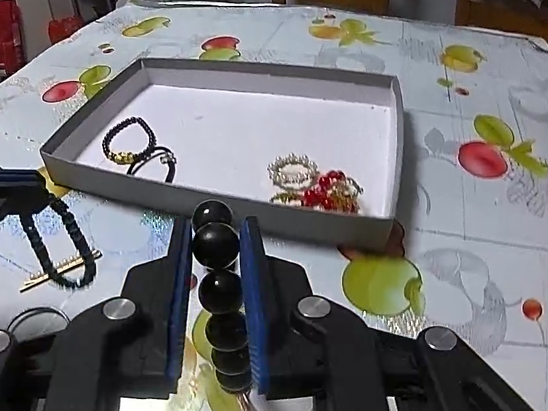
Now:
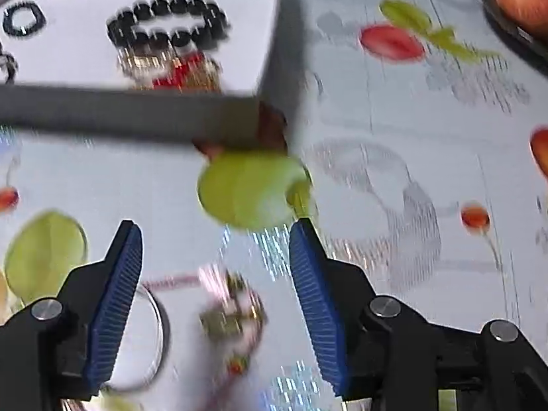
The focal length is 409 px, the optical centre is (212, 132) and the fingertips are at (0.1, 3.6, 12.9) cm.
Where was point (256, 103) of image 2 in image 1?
[390, 223]
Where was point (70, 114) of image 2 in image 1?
[232, 214]
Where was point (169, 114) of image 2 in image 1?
[321, 225]
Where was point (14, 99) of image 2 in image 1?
[180, 195]
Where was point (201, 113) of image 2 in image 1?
[347, 227]
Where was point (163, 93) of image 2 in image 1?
[317, 210]
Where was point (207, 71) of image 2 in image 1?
[348, 190]
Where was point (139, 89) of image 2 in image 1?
[291, 200]
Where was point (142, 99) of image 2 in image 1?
[299, 213]
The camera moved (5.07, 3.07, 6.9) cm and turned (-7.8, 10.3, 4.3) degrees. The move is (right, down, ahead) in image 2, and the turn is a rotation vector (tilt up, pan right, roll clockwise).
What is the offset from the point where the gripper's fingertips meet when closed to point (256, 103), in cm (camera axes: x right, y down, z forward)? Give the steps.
In image 1: (390, 223)
Lens distortion: too large to triangulate
Depth ≈ 18.9 cm
Right of the camera = (x − centre x) × depth ÷ focal length = (256 − 212) × 18.9 ÷ 409 = 2.0 cm
Down from the camera = (y − centre y) × depth ÷ focal length = (103 − 132) × 18.9 ÷ 409 = -1.3 cm
From the fingertips = (right, down, depth) − fingertips = (2.0, -1.3, 18.9) − (0.1, 3.6, 12.9) = (1.9, -4.9, 6.0) cm
If I closed now, would that point be between the fingertips? no
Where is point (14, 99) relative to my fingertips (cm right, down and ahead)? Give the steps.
In image 1: (180, 195)
Lens distortion: too large to triangulate
Depth ≈ 21.7 cm
Right of the camera ≈ -11.4 cm
Down from the camera ≈ -1.9 cm
From the fingertips = (right, down, depth) − fingertips = (-11.4, -1.9, 21.7) − (0.1, 3.6, 12.9) = (-11.5, -5.5, 8.8) cm
If I closed now, would that point be between the fingertips? no
